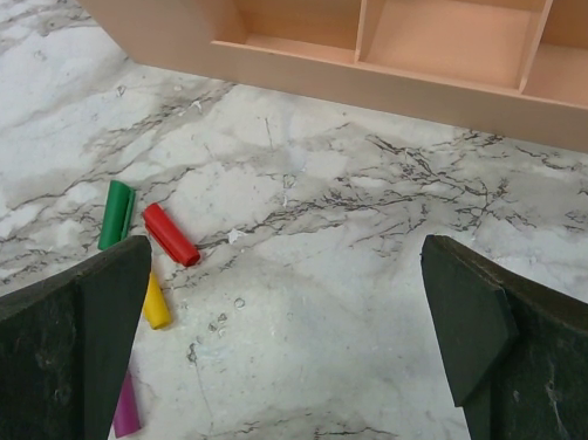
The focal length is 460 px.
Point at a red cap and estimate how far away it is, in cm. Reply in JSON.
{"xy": [159, 226], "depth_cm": 25.6}
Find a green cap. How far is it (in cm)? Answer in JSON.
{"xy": [121, 198], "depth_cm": 26.9}
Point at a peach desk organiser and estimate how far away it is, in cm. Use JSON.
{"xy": [517, 21], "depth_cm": 23.9}
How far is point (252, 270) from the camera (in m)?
0.249
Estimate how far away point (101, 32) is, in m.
0.326
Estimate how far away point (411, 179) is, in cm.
24.9
